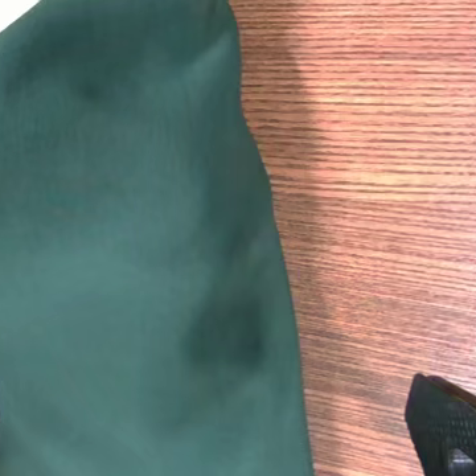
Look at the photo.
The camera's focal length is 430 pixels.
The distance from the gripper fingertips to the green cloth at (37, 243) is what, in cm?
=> 14.0
